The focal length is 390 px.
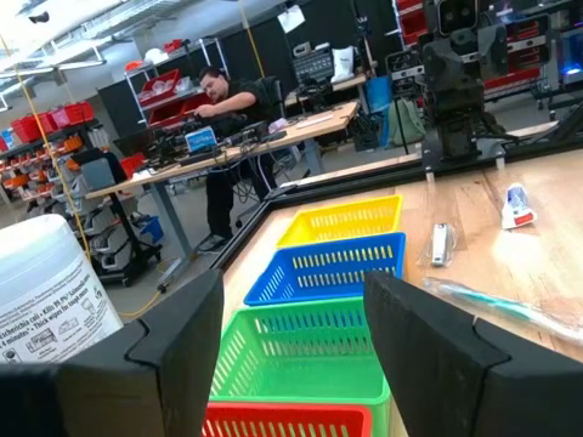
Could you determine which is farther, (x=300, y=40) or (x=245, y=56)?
(x=245, y=56)

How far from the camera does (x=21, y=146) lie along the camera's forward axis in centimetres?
295.4

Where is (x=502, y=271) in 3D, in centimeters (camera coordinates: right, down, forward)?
(21.1, 5.4, 41.2)

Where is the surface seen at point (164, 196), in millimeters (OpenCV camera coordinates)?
(-956, -168, 2886)

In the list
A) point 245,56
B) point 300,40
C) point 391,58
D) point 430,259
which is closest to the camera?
point 430,259

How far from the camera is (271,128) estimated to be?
2.417m

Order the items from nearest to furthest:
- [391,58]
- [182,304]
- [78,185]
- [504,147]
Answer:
[182,304] < [391,58] < [504,147] < [78,185]

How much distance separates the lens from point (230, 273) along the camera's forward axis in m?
0.598

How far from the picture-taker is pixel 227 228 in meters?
3.034

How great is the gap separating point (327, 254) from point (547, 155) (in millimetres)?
433

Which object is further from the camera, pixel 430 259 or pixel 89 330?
pixel 430 259

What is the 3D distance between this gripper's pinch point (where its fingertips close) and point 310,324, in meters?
0.264

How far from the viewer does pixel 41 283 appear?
221 mm

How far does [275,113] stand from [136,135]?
107.4cm

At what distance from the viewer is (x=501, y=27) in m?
0.481

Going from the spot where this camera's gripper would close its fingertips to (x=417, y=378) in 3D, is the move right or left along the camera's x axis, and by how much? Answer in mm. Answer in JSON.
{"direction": "right", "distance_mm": 24}

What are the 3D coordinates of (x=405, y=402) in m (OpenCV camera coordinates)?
(0.024, 0.040, 0.086)

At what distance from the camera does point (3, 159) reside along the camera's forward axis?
10.212ft

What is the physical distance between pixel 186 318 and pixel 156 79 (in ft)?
17.442

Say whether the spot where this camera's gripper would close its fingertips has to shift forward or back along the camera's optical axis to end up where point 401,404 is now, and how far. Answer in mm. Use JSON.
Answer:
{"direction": "back", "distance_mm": 22}

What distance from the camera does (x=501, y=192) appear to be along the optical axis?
583 millimetres

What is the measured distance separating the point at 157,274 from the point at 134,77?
10.326ft

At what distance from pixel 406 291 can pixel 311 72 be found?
389.8 cm

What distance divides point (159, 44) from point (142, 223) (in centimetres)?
271.6

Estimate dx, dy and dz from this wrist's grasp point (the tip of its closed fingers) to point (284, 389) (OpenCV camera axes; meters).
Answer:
(-0.008, 0.129, 0.232)

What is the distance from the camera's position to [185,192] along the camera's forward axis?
4.753m

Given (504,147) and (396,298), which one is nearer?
(396,298)
